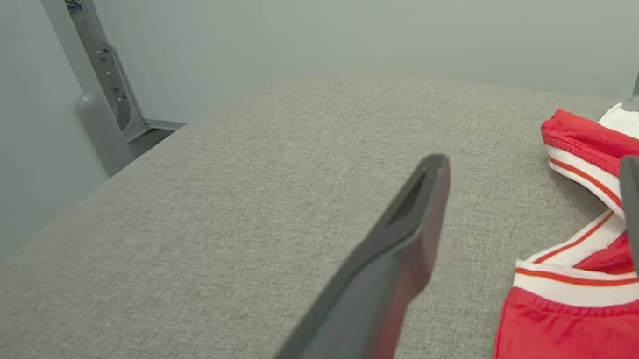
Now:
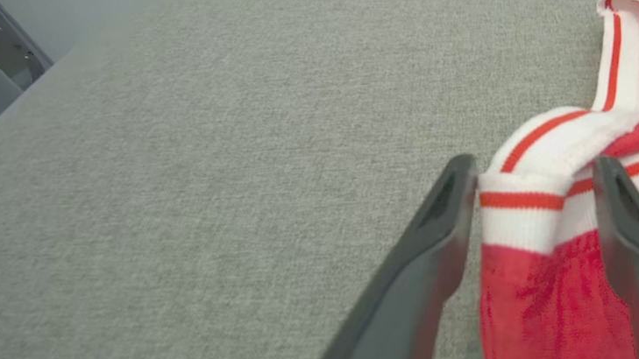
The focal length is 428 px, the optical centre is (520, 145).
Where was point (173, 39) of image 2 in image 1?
[300, 119]
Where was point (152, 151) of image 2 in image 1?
[288, 191]
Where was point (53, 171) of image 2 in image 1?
[216, 192]
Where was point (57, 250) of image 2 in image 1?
[222, 242]
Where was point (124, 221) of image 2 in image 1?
[269, 231]
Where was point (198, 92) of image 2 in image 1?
[320, 158]
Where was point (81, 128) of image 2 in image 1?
[235, 168]
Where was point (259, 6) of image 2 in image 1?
[362, 106]
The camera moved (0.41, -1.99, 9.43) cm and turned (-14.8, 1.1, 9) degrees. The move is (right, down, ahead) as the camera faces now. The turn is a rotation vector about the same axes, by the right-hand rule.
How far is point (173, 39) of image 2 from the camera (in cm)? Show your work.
In image 1: (300, 119)
Lens distortion: too large to triangulate
Depth ≈ 24.2 cm
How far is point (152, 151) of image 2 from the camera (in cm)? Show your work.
In image 1: (288, 191)
Lens distortion: too large to triangulate
Depth ≈ 17.8 cm
